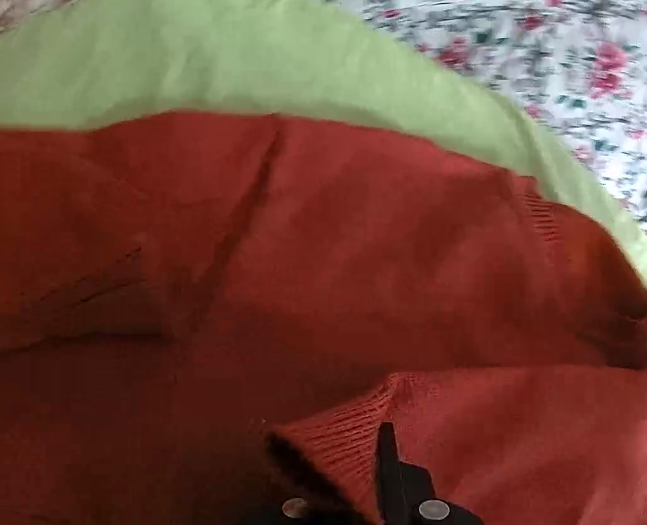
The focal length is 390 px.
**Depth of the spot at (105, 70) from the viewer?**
~190 mm

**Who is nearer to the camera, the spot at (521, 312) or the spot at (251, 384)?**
the spot at (251, 384)

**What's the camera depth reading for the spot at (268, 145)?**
~184 mm

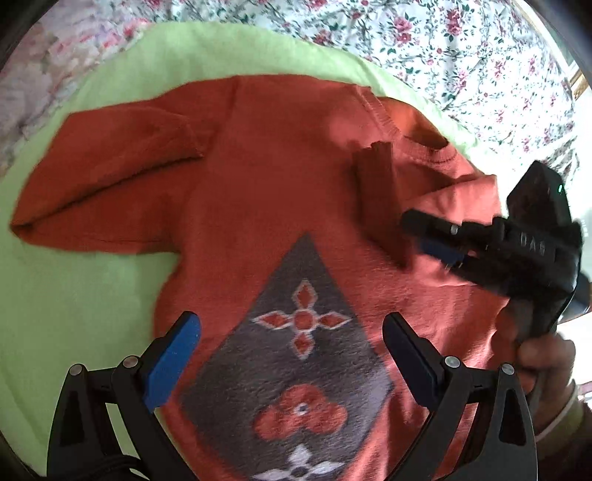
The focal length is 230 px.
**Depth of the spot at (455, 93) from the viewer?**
~269 mm

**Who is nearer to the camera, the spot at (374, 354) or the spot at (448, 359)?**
the spot at (448, 359)

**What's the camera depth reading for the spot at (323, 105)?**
~219 mm

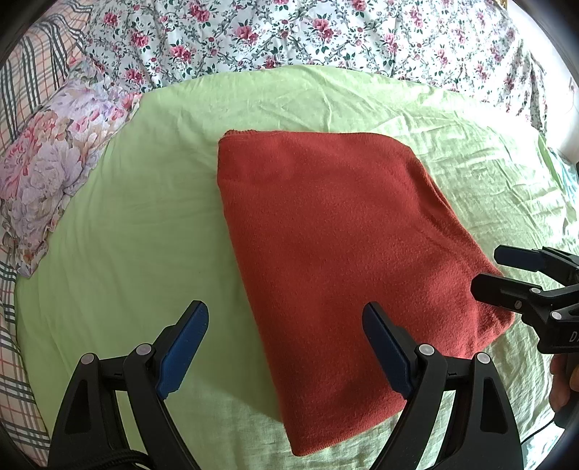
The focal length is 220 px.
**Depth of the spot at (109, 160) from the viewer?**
~302 mm

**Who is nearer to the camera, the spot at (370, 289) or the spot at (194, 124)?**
the spot at (370, 289)

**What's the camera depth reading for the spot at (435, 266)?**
~165 mm

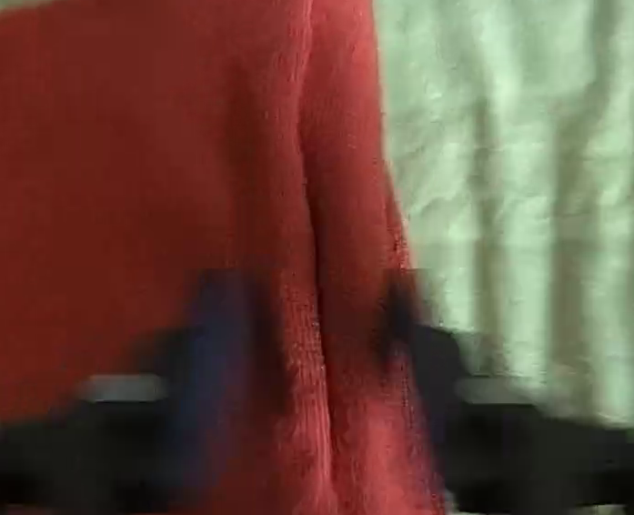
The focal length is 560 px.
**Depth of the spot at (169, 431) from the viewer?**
~81 mm

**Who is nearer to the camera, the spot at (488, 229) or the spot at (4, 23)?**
the spot at (488, 229)

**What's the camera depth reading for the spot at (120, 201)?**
~152 mm

